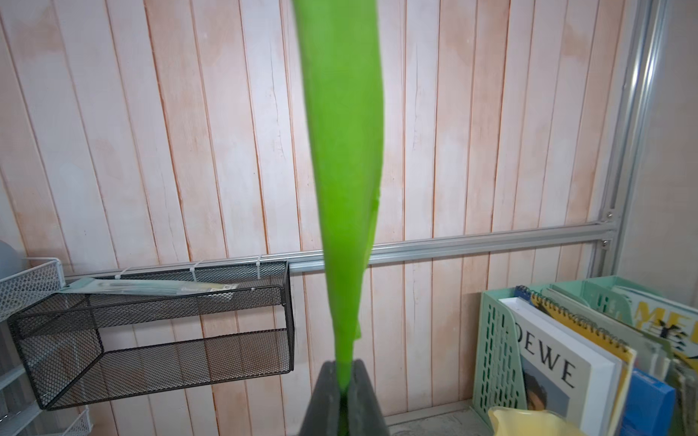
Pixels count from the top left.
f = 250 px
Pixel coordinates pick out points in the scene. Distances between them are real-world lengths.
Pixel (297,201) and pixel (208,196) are 156 mm apart.
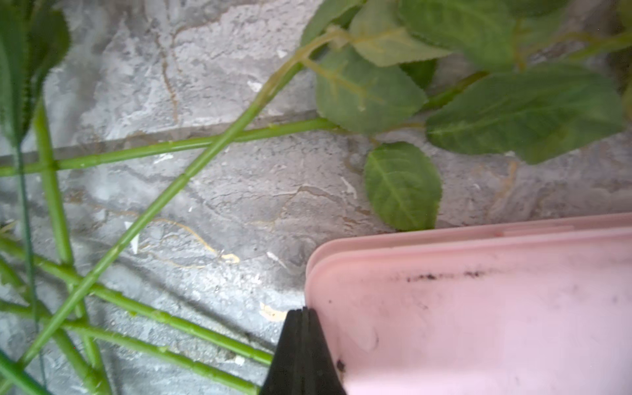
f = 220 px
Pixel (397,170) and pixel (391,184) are 7 mm apart.
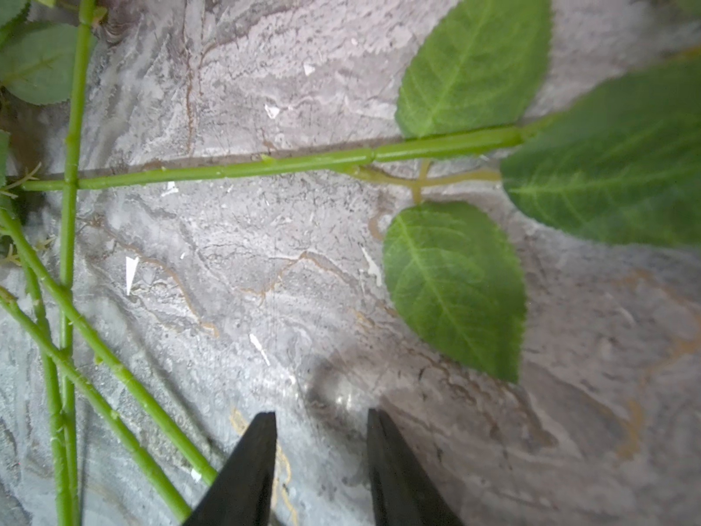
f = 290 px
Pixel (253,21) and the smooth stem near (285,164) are 66 mm apart.
